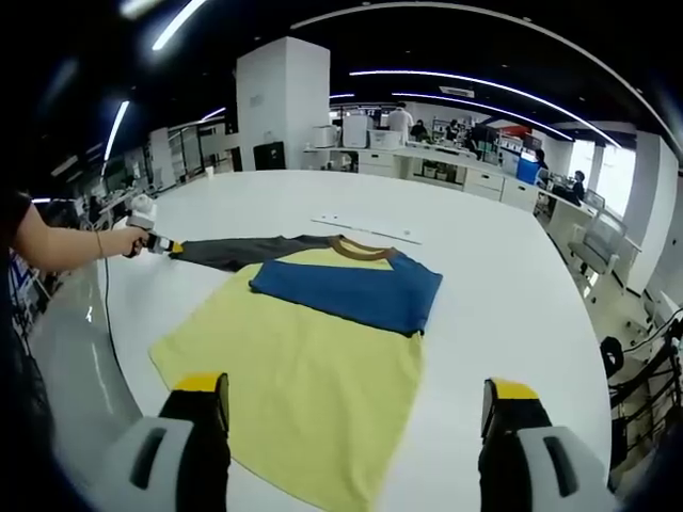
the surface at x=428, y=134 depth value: 436 centimeters
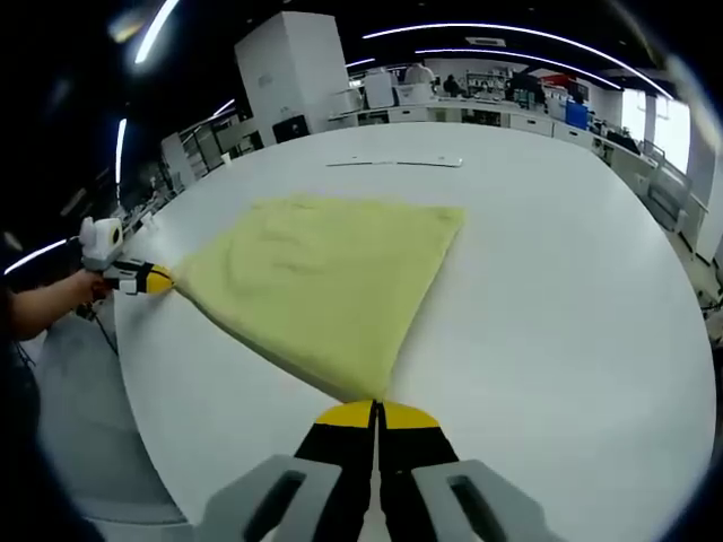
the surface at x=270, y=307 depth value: 19 centimeters
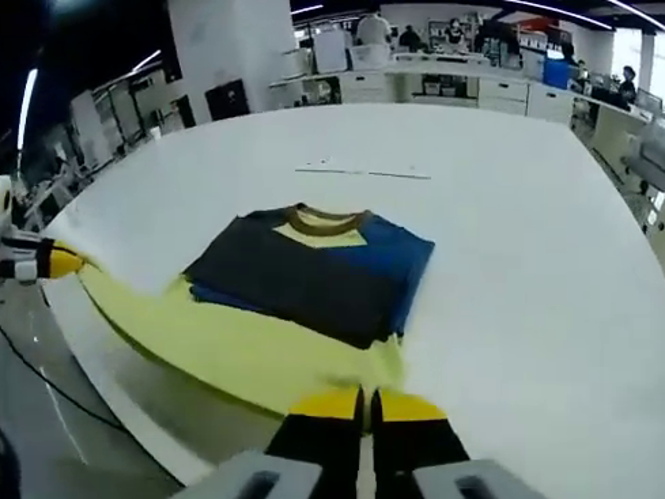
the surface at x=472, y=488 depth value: 4 centimeters
